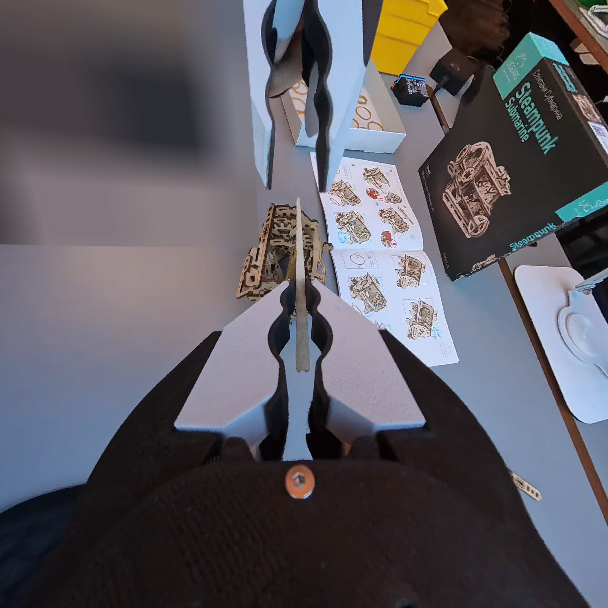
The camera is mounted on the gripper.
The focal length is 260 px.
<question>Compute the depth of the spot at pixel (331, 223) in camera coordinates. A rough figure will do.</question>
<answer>It's roughly 12 inches from the lens.</answer>
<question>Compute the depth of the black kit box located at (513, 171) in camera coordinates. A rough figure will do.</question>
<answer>It's roughly 11 inches from the lens.</answer>
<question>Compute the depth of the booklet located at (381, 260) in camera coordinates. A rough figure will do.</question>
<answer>It's roughly 13 inches from the lens.</answer>
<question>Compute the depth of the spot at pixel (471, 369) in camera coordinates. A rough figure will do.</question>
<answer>It's roughly 12 inches from the lens.</answer>
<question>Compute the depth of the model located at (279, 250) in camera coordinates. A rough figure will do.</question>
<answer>It's roughly 9 inches from the lens.</answer>
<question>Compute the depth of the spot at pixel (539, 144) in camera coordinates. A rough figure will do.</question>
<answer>It's roughly 10 inches from the lens.</answer>
